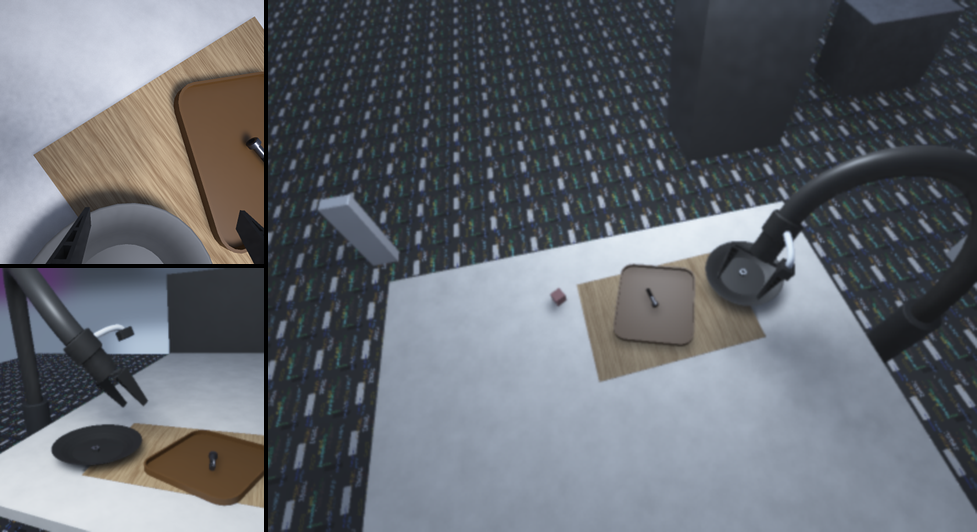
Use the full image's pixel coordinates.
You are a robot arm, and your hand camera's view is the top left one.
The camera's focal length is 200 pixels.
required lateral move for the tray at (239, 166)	Right
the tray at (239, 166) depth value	285 mm
